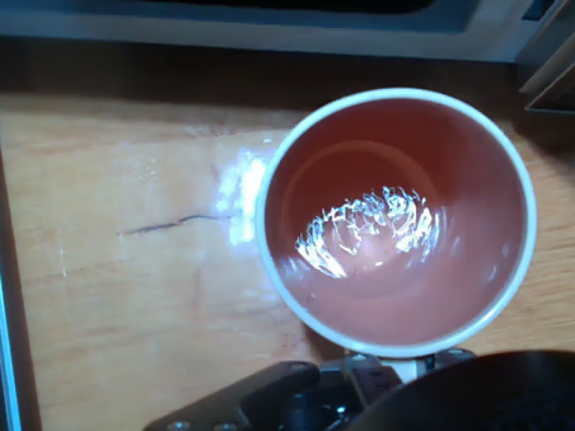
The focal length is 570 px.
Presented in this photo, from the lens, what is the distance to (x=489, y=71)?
1.230ft

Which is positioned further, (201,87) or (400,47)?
(201,87)

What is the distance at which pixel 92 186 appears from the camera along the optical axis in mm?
377

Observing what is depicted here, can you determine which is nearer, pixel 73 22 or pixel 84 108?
pixel 73 22

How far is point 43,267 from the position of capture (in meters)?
0.370

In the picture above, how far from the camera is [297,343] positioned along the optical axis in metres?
0.355

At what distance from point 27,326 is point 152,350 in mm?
81

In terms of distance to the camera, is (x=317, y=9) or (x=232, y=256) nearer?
(x=317, y=9)

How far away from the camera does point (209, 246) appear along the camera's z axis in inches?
14.46

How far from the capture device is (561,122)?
1.209ft

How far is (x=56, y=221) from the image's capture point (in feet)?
1.228

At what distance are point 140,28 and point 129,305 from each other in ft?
0.557

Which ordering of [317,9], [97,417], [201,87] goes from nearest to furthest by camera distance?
[317,9] → [97,417] → [201,87]

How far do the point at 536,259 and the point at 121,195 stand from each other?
26.6 cm

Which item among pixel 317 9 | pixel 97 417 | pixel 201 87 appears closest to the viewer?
pixel 317 9

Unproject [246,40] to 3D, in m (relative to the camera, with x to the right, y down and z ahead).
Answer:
(-0.025, -0.105, 0.343)

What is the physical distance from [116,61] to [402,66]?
0.628ft

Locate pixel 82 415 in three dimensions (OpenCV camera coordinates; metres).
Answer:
(-0.126, 0.123, 0.355)

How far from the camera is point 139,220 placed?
37.2 centimetres

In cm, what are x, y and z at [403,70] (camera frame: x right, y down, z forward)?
(7.7, -9.5, 37.8)

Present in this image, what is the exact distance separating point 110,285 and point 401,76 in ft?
0.760

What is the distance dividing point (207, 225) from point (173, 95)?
91mm

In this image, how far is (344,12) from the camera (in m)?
0.326
